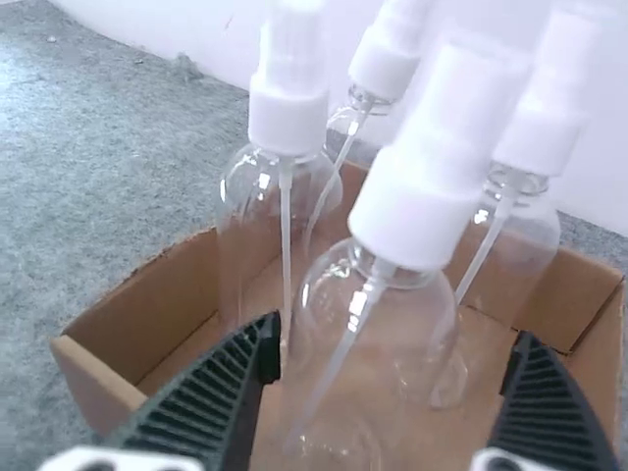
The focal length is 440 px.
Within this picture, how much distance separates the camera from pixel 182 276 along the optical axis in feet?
0.65

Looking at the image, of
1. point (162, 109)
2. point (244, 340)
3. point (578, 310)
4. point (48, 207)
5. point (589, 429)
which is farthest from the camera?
point (162, 109)

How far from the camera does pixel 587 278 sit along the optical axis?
0.659 ft

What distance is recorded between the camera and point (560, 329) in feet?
0.71

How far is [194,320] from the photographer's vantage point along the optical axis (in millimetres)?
218

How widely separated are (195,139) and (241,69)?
100 mm

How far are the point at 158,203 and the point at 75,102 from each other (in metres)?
0.15

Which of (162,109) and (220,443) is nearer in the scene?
(220,443)

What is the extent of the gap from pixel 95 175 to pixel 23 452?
18.6 cm

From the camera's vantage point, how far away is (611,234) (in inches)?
13.22

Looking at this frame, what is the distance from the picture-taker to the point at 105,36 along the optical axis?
479 mm

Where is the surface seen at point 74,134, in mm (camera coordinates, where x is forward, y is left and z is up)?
(334, 187, 77)

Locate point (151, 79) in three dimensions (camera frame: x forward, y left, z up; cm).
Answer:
(41.4, 15.9, 14.6)

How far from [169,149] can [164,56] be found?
0.16 metres

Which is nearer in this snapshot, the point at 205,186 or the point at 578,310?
the point at 578,310

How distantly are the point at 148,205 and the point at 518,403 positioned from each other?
0.26m

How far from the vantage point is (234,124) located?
0.38m

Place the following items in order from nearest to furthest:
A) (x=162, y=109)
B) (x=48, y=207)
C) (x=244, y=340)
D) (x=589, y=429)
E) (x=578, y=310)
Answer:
(x=589, y=429) → (x=244, y=340) → (x=578, y=310) → (x=48, y=207) → (x=162, y=109)

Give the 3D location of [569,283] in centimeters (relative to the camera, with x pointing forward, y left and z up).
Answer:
(20.6, -11.5, -2.2)

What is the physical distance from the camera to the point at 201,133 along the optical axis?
35.8 centimetres

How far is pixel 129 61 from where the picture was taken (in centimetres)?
43.8

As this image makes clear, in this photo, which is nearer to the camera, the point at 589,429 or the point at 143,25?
the point at 589,429

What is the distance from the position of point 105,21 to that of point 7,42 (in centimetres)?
9.8
